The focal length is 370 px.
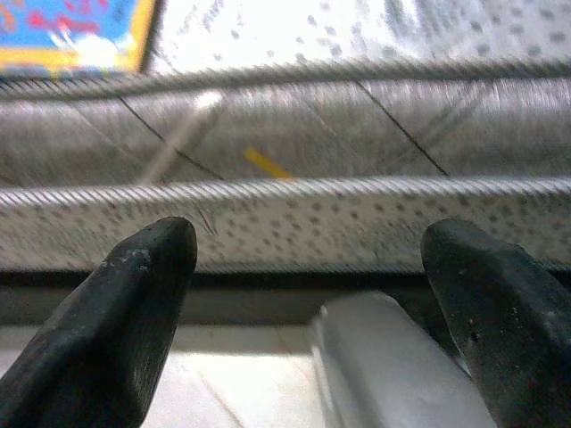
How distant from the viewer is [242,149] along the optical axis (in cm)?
22.2

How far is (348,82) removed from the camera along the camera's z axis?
0.199m

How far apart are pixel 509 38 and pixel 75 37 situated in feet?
0.840

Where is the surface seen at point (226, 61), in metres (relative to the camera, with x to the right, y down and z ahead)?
(-0.035, -0.089, 0.210)

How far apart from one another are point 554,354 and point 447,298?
0.104 ft

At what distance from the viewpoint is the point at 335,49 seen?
0.203 m

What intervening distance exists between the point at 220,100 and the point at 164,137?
43mm

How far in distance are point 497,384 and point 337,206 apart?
18.9 cm

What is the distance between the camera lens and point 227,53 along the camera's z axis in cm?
21.2

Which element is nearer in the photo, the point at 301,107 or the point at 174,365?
the point at 301,107

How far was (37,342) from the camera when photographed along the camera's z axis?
5.6 centimetres

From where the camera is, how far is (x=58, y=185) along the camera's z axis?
25.4 cm

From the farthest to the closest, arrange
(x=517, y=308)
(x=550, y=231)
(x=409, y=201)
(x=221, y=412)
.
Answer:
(x=221, y=412)
(x=550, y=231)
(x=409, y=201)
(x=517, y=308)

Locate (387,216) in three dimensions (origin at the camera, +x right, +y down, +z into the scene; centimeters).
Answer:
(7.3, 0.1, 26.4)

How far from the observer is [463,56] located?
0.193 m

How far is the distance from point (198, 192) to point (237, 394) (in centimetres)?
36.5

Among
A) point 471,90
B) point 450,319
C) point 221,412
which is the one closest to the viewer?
point 450,319

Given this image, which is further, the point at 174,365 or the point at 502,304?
the point at 174,365

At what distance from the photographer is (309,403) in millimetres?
491

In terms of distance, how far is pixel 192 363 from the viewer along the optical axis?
0.518 m

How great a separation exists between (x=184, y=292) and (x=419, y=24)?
0.201 metres

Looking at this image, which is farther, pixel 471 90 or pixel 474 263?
pixel 471 90

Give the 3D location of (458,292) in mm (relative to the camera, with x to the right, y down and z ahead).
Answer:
(38, 17, 81)
